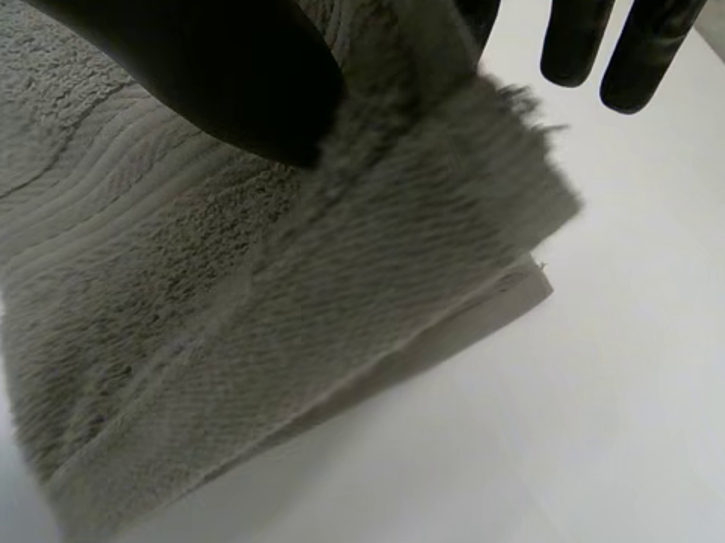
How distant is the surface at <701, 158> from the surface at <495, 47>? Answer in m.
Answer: Approx. 0.211 m
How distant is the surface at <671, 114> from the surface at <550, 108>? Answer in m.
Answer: Approx. 0.152 m
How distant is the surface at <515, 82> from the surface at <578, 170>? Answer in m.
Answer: Approx. 0.084 m
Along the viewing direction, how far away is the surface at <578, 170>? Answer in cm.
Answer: Approx. 41.9 cm
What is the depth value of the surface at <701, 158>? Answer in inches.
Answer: Approx. 19.5 in
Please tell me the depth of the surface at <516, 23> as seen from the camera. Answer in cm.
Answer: Approx. 46.6 cm
